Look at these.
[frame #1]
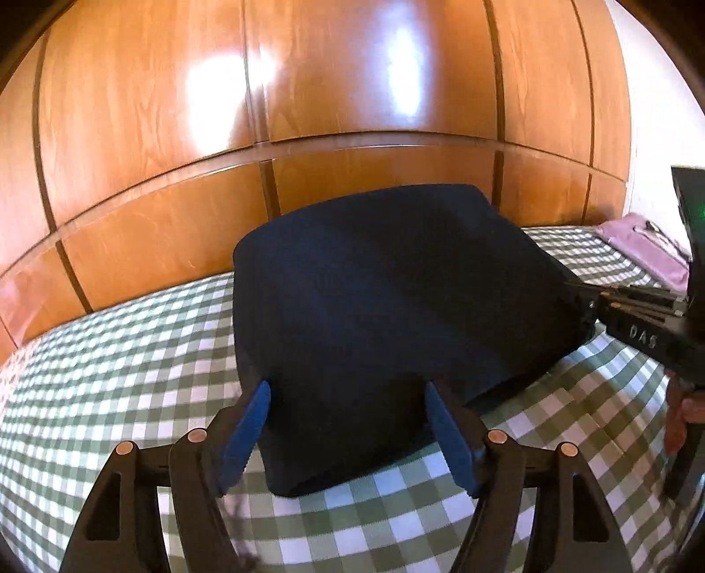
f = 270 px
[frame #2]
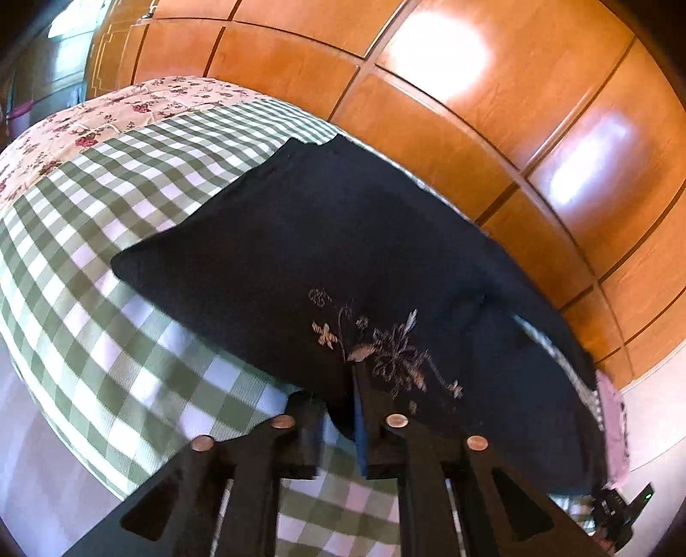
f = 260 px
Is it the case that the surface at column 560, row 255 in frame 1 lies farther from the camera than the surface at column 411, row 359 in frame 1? yep
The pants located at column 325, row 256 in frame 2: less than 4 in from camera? nope
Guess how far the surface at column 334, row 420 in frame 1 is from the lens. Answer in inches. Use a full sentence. The depth of the surface at column 334, row 420 in frame 1 is 4.7 in.
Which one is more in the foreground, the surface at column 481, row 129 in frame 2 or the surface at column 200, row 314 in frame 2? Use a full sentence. In the depth comparison of the surface at column 481, row 129 in frame 2 and the surface at column 200, row 314 in frame 2, the closer one is the surface at column 200, row 314 in frame 2.
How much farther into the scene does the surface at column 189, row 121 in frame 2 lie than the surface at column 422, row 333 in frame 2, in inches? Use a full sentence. From the viewpoint, the surface at column 189, row 121 in frame 2 is farther than the surface at column 422, row 333 in frame 2 by approximately 2.0 in.
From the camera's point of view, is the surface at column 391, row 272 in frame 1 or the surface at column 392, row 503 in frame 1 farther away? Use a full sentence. Ranking the surface at column 392, row 503 in frame 1 and the surface at column 391, row 272 in frame 1 by depth, the farther comes out as the surface at column 391, row 272 in frame 1.
